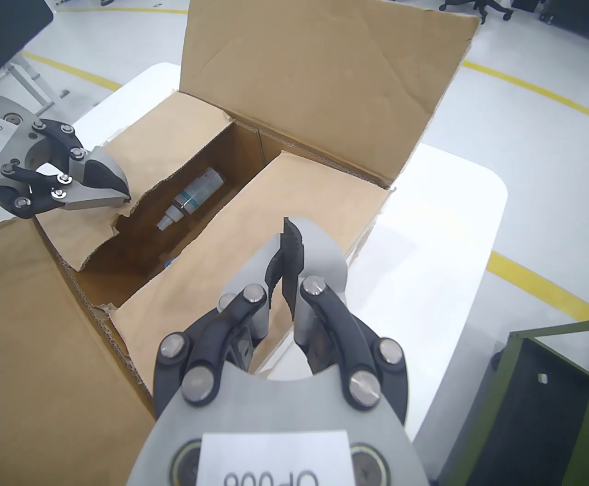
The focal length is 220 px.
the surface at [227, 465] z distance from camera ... 5 cm
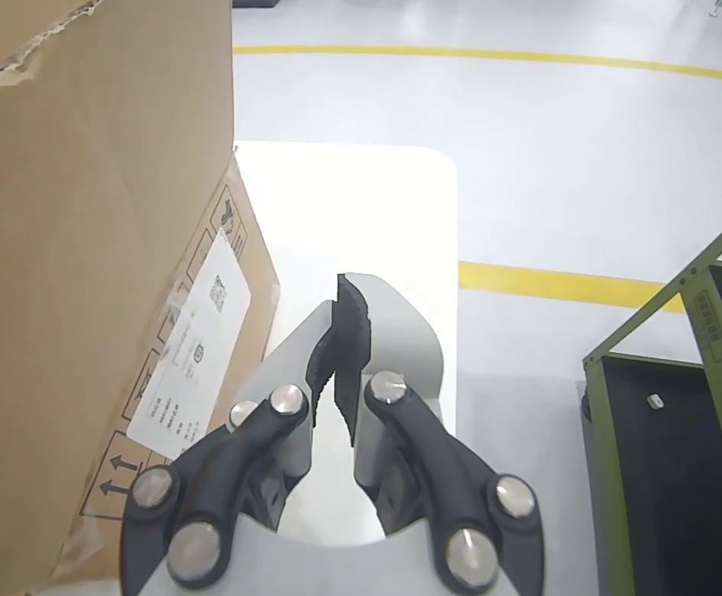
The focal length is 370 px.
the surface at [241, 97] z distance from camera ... 175 cm
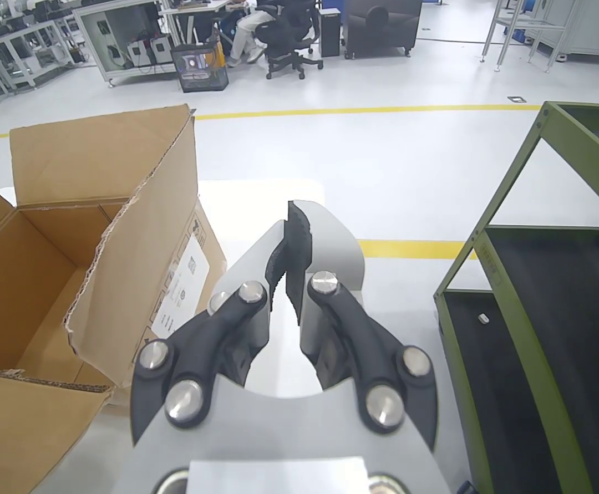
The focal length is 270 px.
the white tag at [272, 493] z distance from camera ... 5 cm
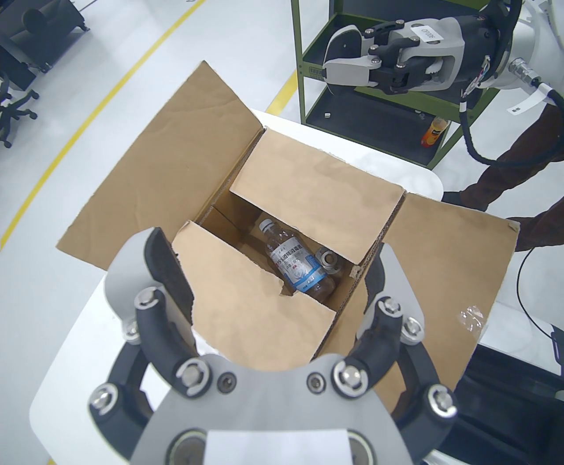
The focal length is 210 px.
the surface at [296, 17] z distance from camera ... 65 cm
